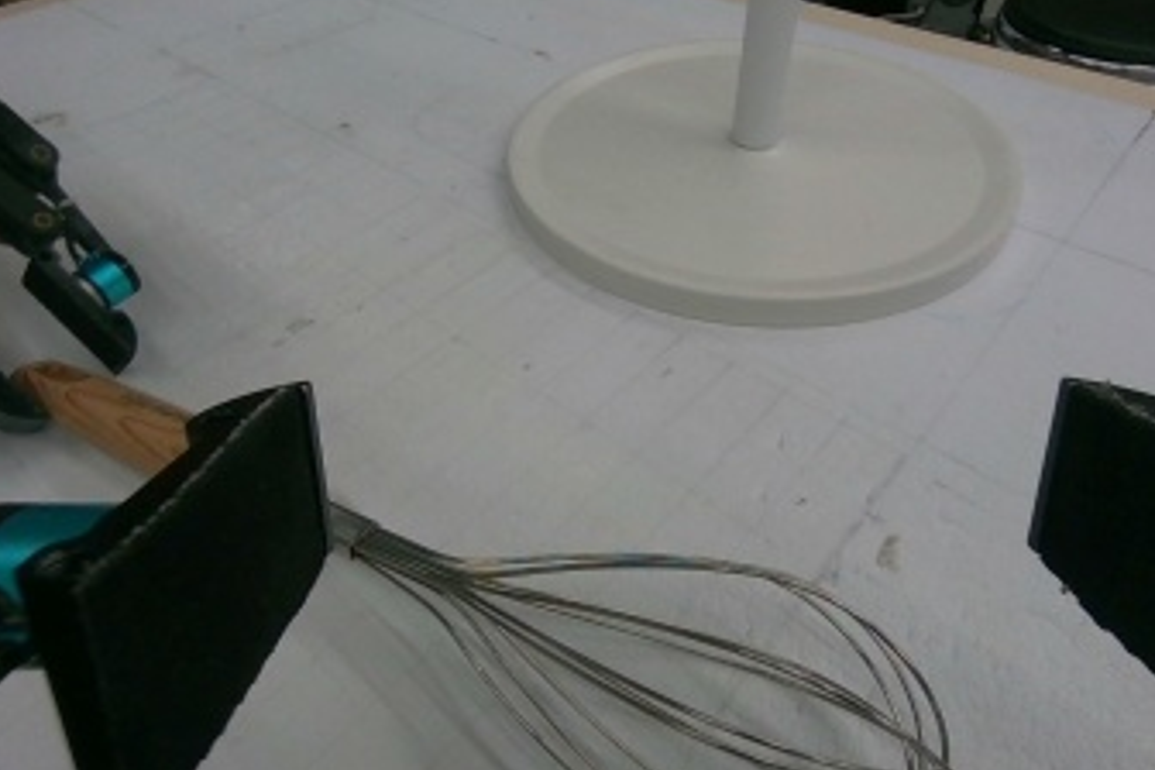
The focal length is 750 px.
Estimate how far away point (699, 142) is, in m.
0.314
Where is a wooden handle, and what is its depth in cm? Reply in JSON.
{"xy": [128, 424], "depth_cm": 20.2}
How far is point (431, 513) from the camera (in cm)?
20.2
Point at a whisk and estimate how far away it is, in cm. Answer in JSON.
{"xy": [565, 678], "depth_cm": 17.0}
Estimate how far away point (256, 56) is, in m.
0.424
